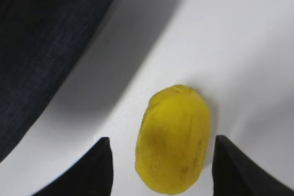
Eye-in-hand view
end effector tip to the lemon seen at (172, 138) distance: 0.032 metres
